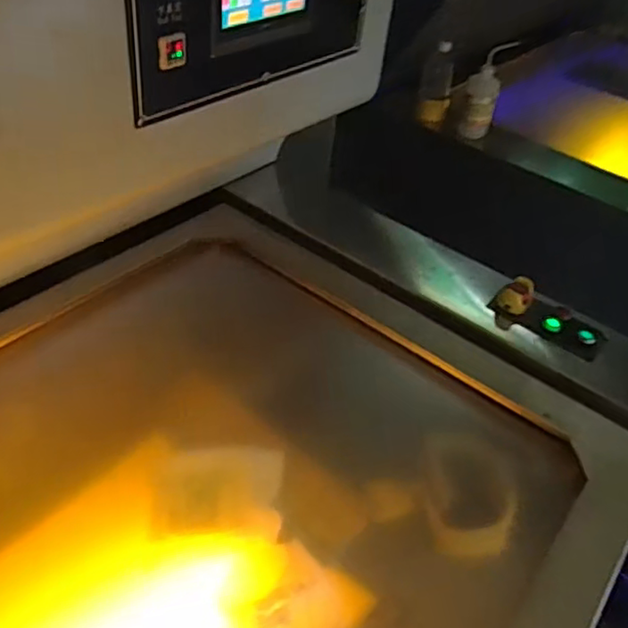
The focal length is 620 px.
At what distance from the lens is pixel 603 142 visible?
1.97m

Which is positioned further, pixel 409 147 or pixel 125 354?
pixel 409 147

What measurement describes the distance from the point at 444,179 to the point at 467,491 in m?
0.89

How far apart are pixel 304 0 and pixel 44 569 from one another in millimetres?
869

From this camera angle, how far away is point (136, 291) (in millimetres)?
1101

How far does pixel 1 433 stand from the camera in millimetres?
992

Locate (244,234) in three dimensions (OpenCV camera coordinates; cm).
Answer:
(-12.7, -14.7, 113.8)

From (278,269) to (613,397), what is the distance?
0.59 m

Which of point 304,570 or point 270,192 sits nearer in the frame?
point 304,570

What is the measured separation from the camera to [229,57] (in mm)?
751

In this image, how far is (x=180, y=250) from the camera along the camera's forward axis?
3.689 ft

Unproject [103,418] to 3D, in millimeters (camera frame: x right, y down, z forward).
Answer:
(-373, 186, 1099)

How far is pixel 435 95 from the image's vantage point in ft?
5.00

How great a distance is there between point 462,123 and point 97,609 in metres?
1.28

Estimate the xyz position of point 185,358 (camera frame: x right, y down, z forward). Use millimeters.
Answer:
(-238, 82, 1150)

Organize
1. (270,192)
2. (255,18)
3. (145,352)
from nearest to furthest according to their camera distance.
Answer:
(255,18)
(145,352)
(270,192)

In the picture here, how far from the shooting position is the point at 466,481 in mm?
994

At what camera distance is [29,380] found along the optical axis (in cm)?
102.1

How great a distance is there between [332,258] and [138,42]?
548 millimetres

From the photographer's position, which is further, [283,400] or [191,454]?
[283,400]

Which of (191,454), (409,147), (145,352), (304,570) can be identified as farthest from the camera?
(409,147)

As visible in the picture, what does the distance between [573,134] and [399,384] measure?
5.138ft

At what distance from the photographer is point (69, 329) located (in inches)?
41.38
